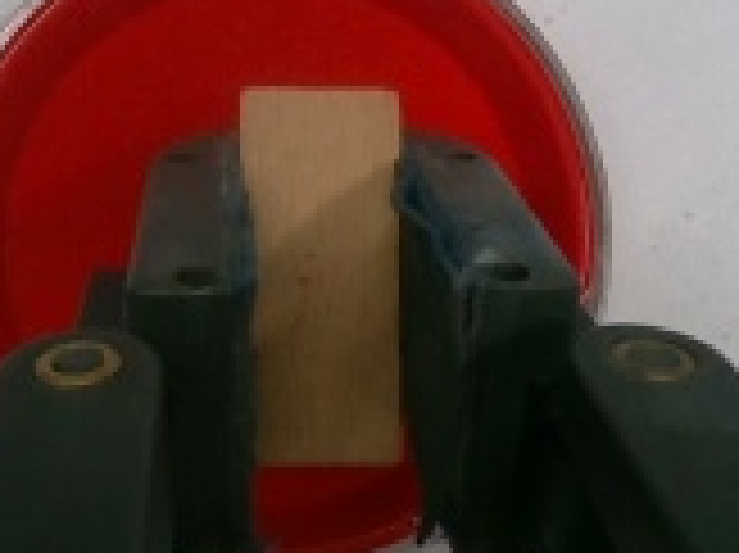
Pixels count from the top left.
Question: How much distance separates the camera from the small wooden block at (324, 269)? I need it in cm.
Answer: 9.7 cm, roughly.

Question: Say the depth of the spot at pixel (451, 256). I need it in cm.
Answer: 8.5 cm, roughly.

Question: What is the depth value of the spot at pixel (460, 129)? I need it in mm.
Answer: Roughly 117 mm.

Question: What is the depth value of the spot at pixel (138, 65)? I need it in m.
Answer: I'd estimate 0.115 m.

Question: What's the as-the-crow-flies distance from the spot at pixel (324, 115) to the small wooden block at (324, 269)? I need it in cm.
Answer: That's roughly 1.5 cm.

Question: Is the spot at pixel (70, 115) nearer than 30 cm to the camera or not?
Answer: Yes

